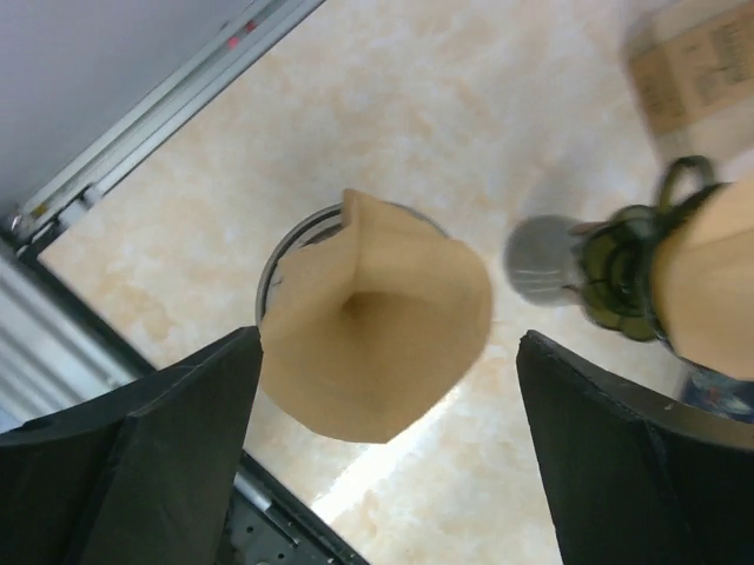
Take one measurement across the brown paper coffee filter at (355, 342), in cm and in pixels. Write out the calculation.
Physical span ≈ 10.7 cm
Edge pixels: (300, 422), (435, 229)
Apparent span = √((435 − 300)² + (422 − 229)²) = 236 px
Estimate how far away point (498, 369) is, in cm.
45.8
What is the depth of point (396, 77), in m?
0.419
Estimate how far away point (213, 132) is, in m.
0.399
